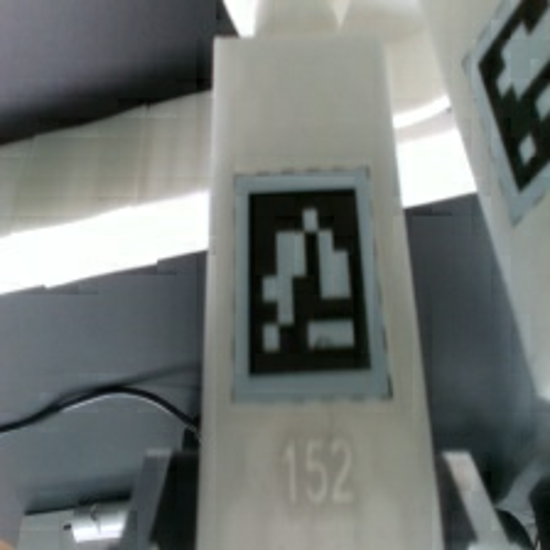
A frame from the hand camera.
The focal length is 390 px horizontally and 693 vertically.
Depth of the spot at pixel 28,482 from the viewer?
Roughly 383 millimeters
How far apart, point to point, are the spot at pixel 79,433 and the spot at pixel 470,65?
Roughly 333 millimeters
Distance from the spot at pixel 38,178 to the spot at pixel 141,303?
Roughly 82 millimeters
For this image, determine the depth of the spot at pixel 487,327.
Roughly 266 millimeters
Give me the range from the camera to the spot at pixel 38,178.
Roughly 164 millimeters
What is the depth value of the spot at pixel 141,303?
Roughly 237 millimeters
